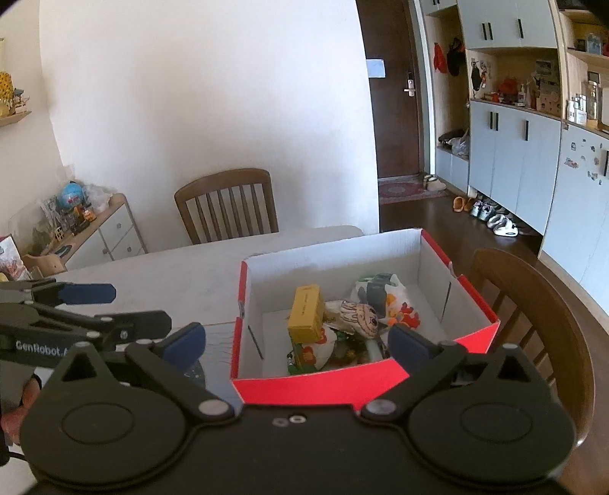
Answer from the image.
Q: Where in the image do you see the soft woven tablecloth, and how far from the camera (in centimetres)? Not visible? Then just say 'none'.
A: none
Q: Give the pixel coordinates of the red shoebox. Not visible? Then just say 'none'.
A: x=297, y=392
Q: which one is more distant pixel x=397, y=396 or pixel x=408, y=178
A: Pixel x=408, y=178.
